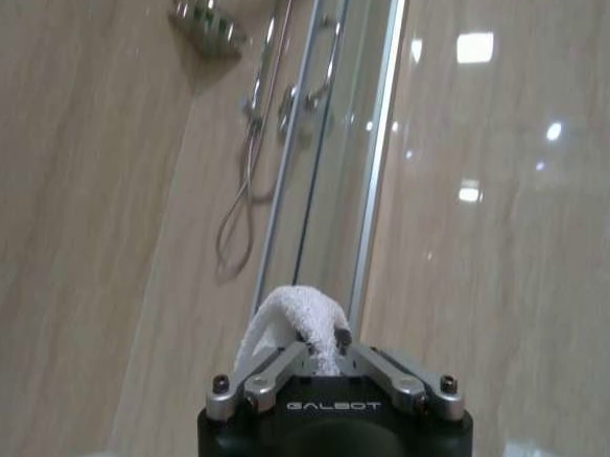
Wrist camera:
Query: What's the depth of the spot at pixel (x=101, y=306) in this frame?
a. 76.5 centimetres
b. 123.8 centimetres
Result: b
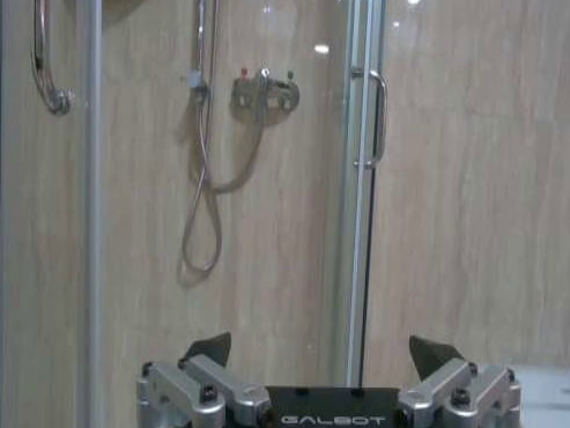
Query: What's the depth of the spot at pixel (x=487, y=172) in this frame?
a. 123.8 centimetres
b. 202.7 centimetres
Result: a
